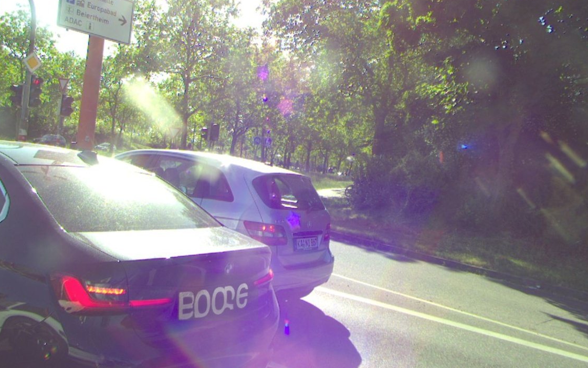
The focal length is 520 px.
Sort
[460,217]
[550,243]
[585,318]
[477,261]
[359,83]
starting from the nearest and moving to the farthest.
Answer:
[585,318], [477,261], [550,243], [460,217], [359,83]

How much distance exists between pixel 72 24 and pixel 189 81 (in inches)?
952

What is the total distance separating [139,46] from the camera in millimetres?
35409

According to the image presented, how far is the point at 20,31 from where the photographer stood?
128 feet

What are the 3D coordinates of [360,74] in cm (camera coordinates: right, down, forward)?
(428, -680, 3349)

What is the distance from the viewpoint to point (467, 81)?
40.4 ft

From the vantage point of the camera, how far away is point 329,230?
6087mm

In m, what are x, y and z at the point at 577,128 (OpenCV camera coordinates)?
(8.62, -1.65, 16.23)

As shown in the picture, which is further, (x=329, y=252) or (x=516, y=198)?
(x=516, y=198)

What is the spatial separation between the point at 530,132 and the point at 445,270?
24.5ft

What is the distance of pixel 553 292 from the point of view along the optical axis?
9.99 metres

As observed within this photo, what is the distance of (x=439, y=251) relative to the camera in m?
12.3

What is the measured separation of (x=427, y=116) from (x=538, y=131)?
3.38 meters

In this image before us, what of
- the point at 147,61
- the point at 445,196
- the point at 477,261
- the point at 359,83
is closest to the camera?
the point at 477,261

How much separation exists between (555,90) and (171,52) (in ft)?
85.6

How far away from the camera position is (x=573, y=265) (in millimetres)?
11950

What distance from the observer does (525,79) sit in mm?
12185

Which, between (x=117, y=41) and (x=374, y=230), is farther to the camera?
(x=374, y=230)

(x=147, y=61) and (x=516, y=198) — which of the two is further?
(x=147, y=61)

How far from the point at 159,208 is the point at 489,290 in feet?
25.0

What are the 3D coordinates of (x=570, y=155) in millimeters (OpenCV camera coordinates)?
(9248, -927, 17814)

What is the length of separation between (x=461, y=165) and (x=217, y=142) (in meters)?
10.2

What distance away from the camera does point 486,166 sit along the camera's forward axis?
16.5 meters
